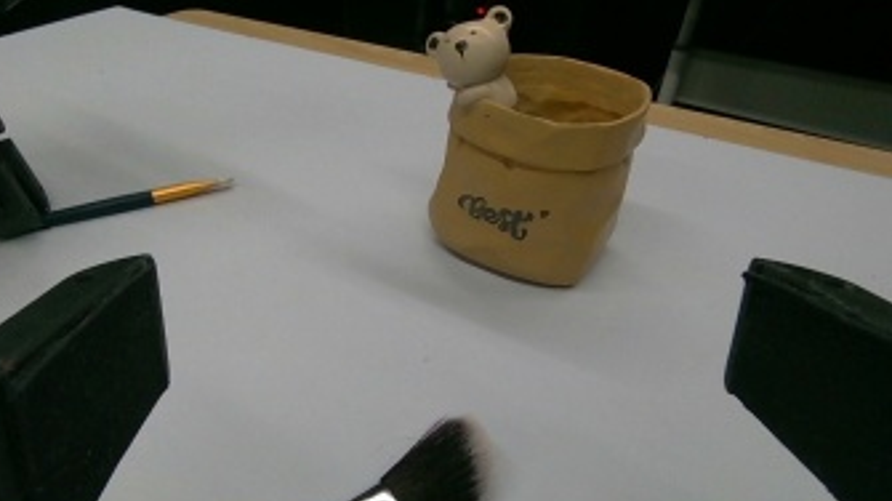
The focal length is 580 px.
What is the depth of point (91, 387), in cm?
6.9
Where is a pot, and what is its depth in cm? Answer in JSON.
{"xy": [536, 174], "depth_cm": 21.8}
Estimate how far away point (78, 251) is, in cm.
27.4
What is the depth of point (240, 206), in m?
0.305
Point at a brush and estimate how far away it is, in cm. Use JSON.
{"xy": [115, 203], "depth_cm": 29.8}
